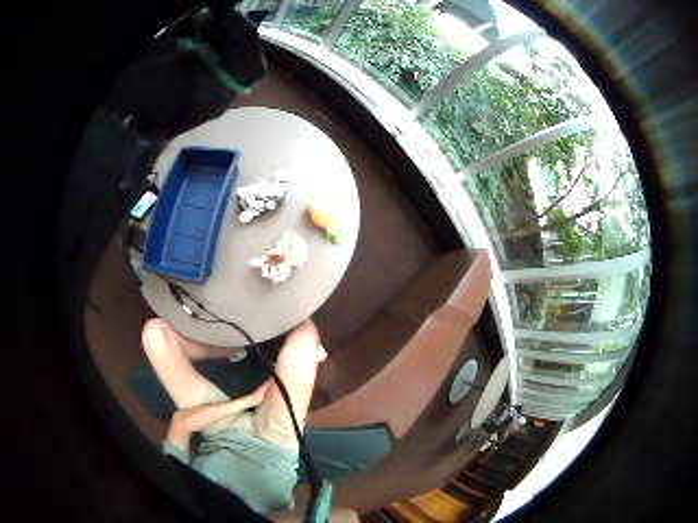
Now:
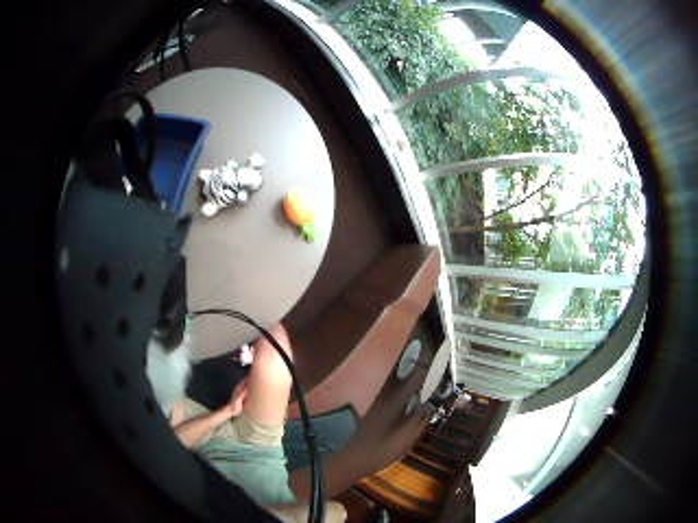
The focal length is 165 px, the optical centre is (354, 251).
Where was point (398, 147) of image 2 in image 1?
[426, 153]
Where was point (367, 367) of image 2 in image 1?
[407, 383]
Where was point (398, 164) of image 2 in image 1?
[428, 169]
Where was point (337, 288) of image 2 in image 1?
[380, 301]
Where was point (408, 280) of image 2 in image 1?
[454, 285]
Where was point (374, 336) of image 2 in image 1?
[414, 348]
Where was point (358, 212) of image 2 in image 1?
[398, 223]
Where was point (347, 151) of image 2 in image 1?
[379, 167]
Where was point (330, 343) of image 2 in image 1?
[368, 354]
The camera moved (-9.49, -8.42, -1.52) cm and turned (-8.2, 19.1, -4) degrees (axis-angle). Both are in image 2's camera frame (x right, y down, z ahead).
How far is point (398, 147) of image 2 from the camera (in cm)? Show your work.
Match in image 1: (426, 153)
Lens distortion: too large to triangulate
Depth ≈ 110.3 cm
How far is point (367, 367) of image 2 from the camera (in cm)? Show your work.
Match in image 1: (407, 383)
Lens distortion: too large to triangulate
Depth ≈ 78.7 cm
